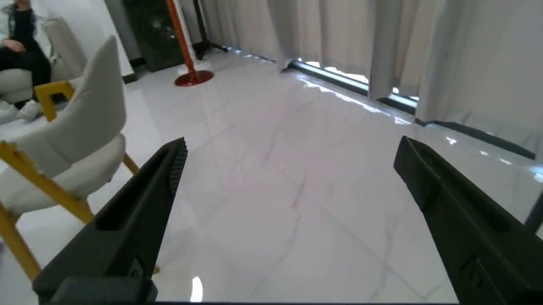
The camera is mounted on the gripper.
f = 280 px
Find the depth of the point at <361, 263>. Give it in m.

0.945 m

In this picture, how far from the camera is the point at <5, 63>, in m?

2.300 m

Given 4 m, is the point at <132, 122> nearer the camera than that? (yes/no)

Yes

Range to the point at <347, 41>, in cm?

193.9 cm

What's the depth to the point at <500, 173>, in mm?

1203 mm

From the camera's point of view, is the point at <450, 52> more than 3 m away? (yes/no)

No

